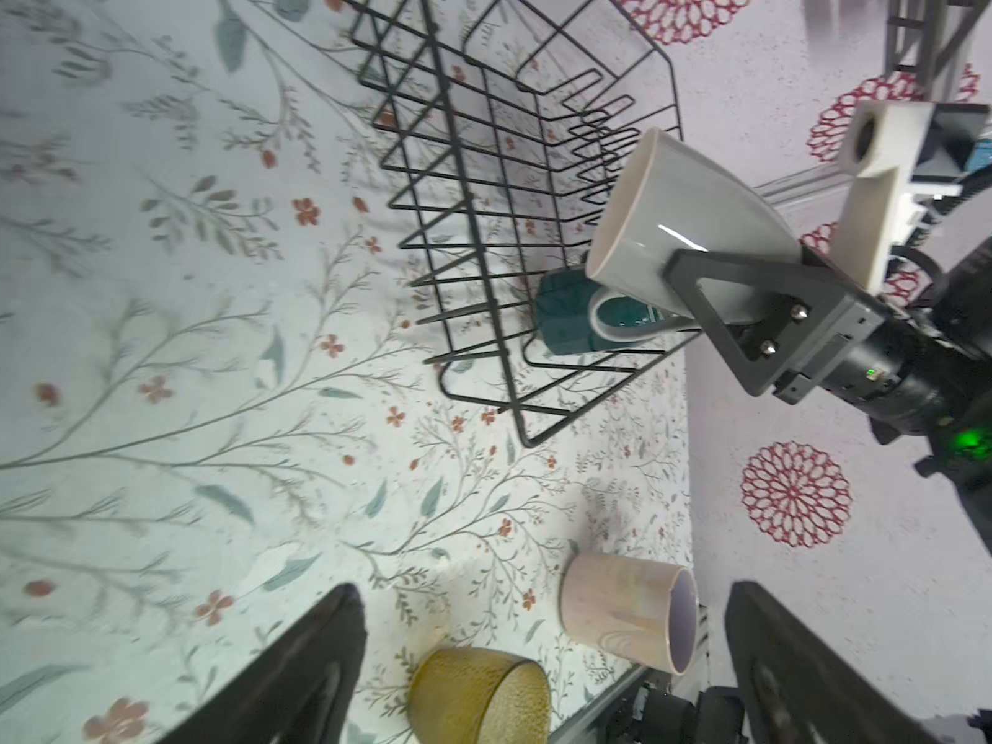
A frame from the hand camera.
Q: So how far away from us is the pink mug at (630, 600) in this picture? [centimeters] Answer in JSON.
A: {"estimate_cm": 38.6}
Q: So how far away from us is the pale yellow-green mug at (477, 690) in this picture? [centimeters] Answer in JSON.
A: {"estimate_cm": 24.9}
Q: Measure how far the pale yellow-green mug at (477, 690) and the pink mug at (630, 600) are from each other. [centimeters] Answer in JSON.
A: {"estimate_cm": 18.2}
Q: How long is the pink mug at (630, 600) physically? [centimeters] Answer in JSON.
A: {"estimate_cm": 13.8}
